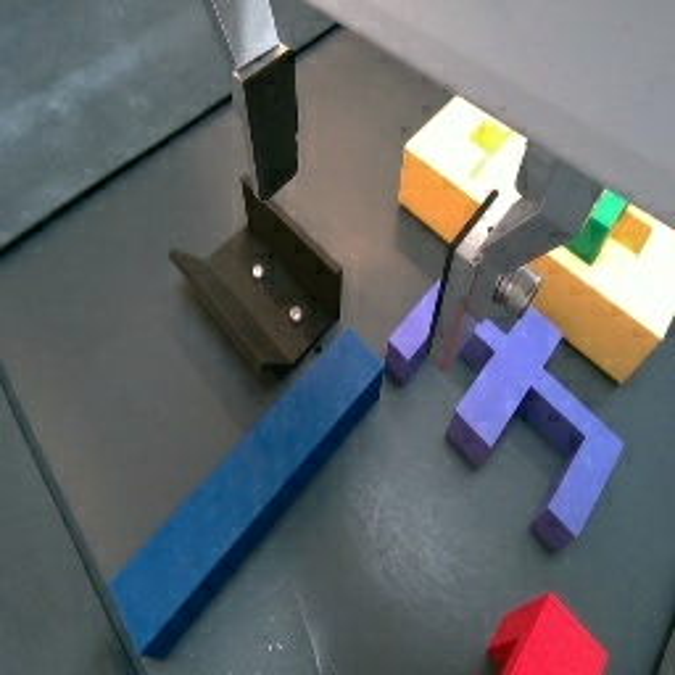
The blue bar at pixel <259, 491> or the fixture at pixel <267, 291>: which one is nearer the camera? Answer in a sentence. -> Looking at the blue bar at pixel <259, 491> and the fixture at pixel <267, 291>, the camera sits closer to the blue bar.
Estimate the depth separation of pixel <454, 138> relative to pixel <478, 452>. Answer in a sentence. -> The depth gap between pixel <478, 452> and the farther pixel <454, 138> is 8.8 cm.
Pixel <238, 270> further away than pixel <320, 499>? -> Yep
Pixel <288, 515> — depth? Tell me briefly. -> The camera sees pixel <288, 515> at a depth of 28.7 cm.
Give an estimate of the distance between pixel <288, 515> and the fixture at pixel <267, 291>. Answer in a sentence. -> The straight-line distance between pixel <288, 515> and the fixture at pixel <267, 291> is 14.7 cm.
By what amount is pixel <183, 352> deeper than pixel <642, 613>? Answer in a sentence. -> The additional distance from the camera to pixel <183, 352>, beyond pixel <642, 613>, is 8.3 cm.
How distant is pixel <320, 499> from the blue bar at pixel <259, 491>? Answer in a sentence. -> The Euclidean distance from the blue bar at pixel <259, 491> to pixel <320, 499> measures 5.3 cm.
